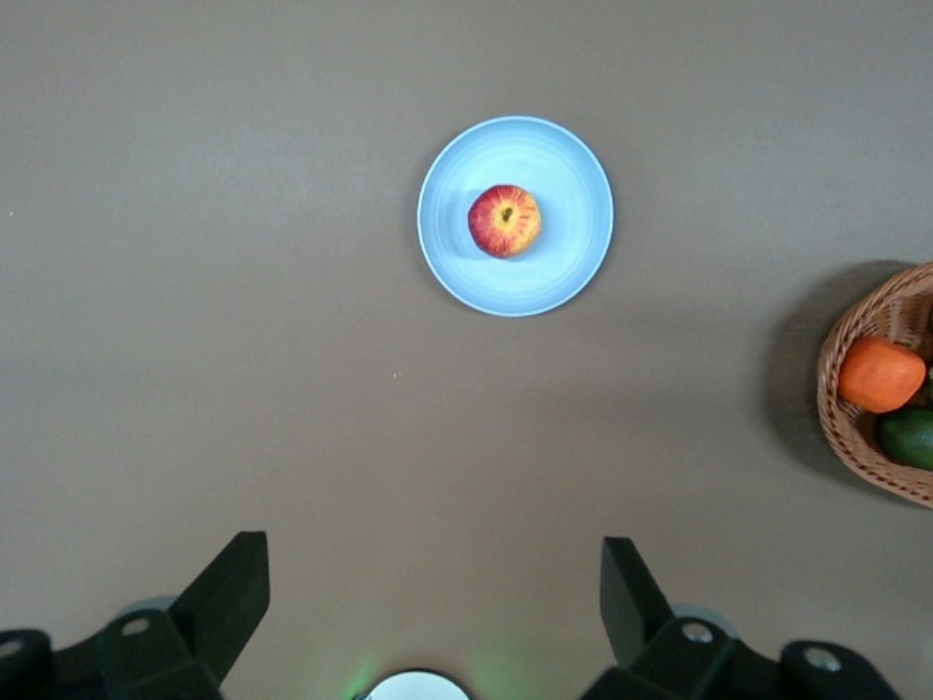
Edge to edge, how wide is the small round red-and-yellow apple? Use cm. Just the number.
6.8
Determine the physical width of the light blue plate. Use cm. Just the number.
19.8
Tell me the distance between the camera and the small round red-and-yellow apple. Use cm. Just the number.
53.7
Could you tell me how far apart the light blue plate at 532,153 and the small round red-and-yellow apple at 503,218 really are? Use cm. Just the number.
9.2
